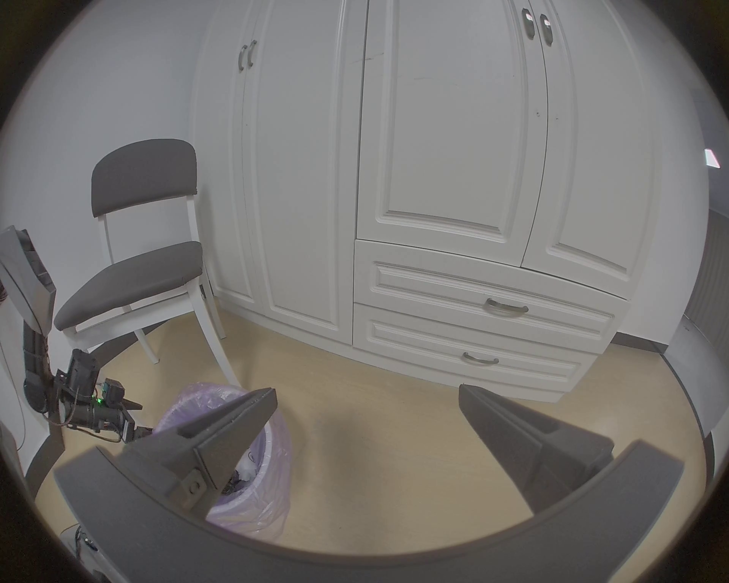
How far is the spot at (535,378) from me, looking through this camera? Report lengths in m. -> I'd estimate 0.463 m.
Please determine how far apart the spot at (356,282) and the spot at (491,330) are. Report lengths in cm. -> My estimate is 38.4 cm.
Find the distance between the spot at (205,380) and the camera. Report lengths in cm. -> Around 53.9 cm.
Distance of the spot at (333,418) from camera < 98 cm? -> Yes.
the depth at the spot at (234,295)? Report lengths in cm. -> 80.0 cm from the camera.
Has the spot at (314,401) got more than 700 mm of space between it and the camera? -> No.
